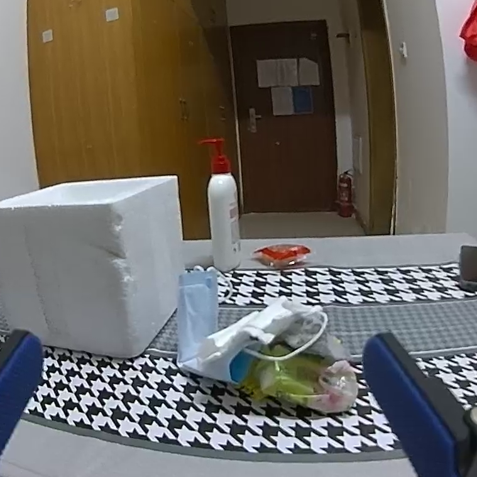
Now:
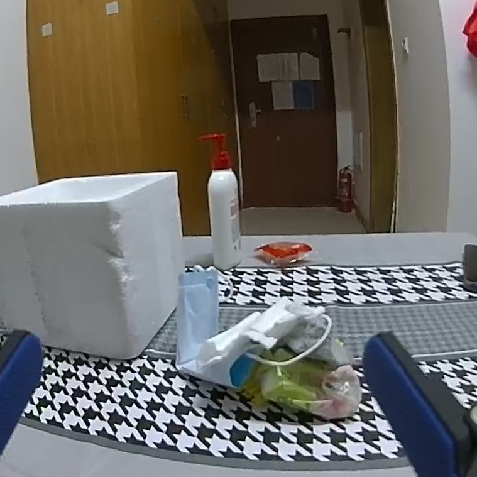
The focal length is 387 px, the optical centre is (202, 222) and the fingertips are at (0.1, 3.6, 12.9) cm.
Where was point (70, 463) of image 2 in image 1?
[72, 457]
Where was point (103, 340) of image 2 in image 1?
[104, 339]
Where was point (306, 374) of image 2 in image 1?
[303, 369]
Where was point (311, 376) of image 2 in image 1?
[308, 371]
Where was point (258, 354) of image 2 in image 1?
[256, 350]
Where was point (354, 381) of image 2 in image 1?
[351, 376]
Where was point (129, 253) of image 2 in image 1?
[129, 254]
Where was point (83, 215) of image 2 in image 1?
[84, 217]
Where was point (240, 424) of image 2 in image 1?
[239, 419]
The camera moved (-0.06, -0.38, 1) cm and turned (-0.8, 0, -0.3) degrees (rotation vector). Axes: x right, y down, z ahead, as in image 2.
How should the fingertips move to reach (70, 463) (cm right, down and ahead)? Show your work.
Match in image 1: (72, 457)
Lens distortion: too large to triangulate
Depth ≈ 22.8 cm
Right of the camera ≈ -9.6 cm
Down from the camera ≈ 17.4 cm
Offset = (right, down, depth) - fingertips = (-9.6, 17.4, 22.8) - (0.1, 3.6, 12.9) = (-9.7, 13.8, 9.9) cm
Would closing now pinch that exact spot? no
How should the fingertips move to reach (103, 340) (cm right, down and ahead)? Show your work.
Match in image 1: (104, 339)
Lens distortion: small
With the camera's turn undone = (104, 339) rotated by (0.8, 0, 0.3) degrees = (104, 333)
Parallax in y = 333 - 340 = -7 px, too small to triangulate
Depth ≈ 35.7 cm
Right of the camera ≈ -9.7 cm
Down from the camera ≈ 11.5 cm
Offset = (right, down, depth) - fingertips = (-9.7, 11.5, 35.7) - (0.1, 3.6, 12.9) = (-9.8, 7.9, 22.8) cm
Would closing now pinch that exact spot? no
